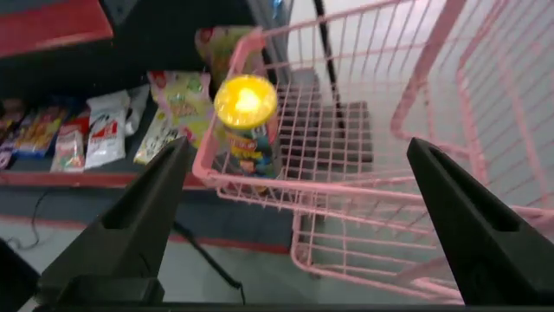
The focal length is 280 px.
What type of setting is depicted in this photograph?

Apparently a store or store-like area

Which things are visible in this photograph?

Pink wire basket, yellow-lidded container, assorted packets, black gripper jaws

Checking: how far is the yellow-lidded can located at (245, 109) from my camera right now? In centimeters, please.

30.4 cm.

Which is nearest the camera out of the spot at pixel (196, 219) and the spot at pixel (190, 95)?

The spot at pixel (190, 95).

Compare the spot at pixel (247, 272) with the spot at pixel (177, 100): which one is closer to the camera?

The spot at pixel (177, 100).

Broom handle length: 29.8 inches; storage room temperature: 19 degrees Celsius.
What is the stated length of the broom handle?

The stated length of the broom handle is 29.8 inches.

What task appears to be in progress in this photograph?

Possibly moving goods to or from a basket

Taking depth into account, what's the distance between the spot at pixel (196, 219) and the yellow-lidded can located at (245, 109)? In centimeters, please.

86.9 cm.

